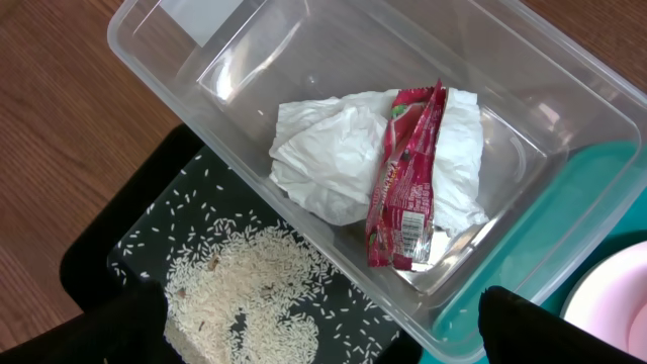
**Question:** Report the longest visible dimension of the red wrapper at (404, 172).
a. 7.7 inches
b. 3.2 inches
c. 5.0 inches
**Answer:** c

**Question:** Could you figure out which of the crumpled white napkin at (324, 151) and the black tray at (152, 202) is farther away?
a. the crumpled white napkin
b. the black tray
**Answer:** b

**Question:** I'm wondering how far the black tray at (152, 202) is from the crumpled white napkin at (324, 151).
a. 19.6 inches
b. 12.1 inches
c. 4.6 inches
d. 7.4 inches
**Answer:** d

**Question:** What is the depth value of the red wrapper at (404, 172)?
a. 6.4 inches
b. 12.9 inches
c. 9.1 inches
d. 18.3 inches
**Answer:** c

